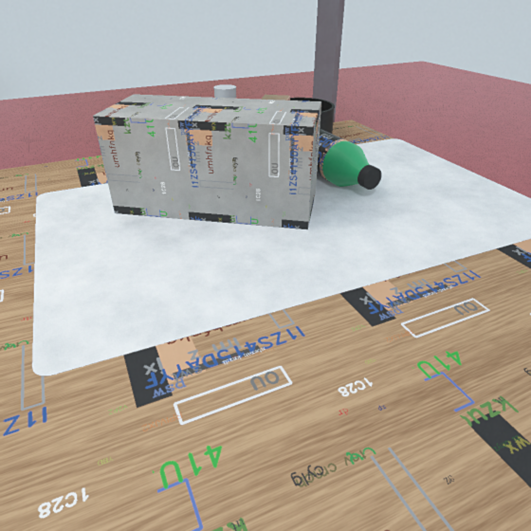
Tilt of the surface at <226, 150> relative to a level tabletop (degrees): 90
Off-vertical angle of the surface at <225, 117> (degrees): 89
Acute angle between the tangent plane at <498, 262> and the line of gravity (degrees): 90
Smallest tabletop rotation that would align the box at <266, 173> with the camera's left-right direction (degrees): 10
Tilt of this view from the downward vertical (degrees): 56
